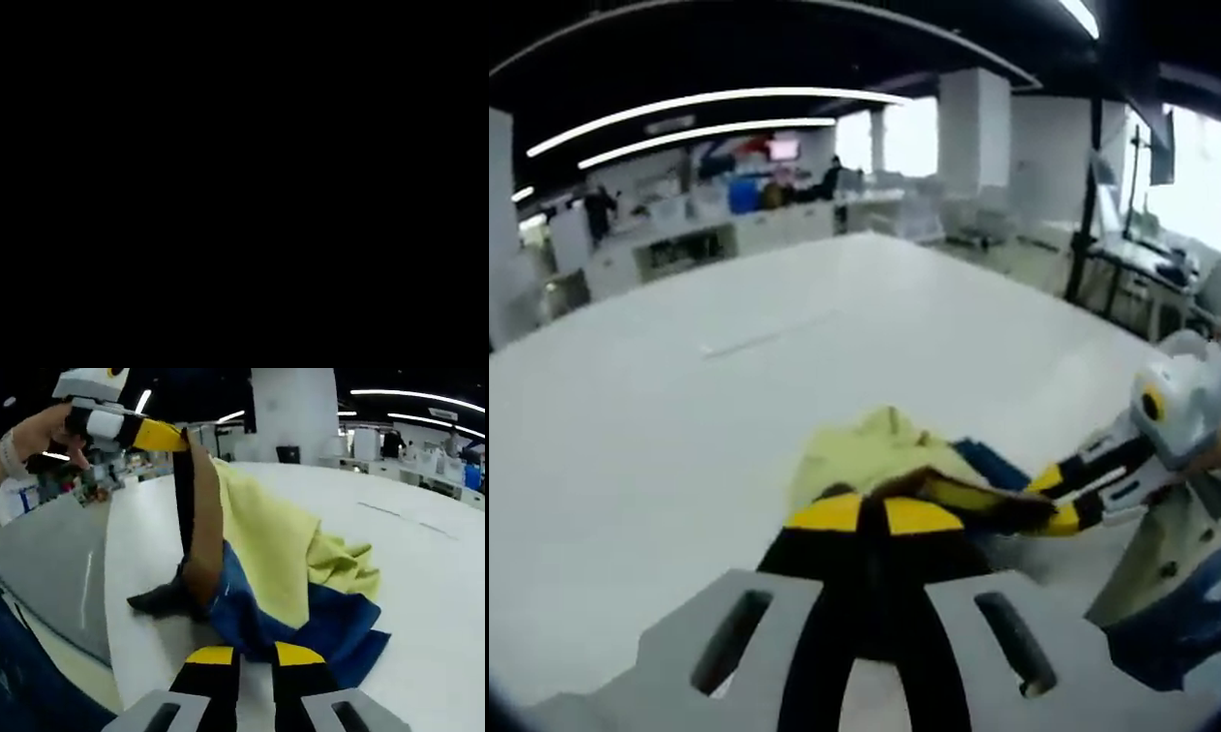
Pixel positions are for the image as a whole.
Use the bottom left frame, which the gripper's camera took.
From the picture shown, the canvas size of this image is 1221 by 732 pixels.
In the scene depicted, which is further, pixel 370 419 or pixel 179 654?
pixel 370 419

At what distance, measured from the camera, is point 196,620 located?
18.6cm

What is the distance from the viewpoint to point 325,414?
2.544 metres

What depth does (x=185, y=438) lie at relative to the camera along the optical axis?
0.518 ft

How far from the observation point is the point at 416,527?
31.5 centimetres

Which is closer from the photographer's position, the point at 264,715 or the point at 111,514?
the point at 264,715

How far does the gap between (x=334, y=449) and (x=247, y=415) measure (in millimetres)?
1904

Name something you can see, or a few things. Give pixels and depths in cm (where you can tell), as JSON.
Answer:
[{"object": "flat grey sheet", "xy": [53, 577]}, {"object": "table stand white pillars", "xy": [294, 412], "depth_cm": 242.5}, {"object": "garment", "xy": [266, 548]}]

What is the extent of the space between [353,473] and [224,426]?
6.774 m

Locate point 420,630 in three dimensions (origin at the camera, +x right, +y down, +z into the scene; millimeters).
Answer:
(167, 76, 127)

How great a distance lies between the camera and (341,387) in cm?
337.6

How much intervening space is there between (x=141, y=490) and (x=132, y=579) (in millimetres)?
1029

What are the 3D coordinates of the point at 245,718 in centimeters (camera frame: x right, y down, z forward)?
(0.0, 11.0, 10.1)

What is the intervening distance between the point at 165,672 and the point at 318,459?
3.208 meters

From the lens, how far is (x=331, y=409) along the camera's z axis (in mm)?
2574

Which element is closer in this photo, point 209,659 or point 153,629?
point 209,659

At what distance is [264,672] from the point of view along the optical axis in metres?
0.132

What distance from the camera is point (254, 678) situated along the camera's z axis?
5.07 inches
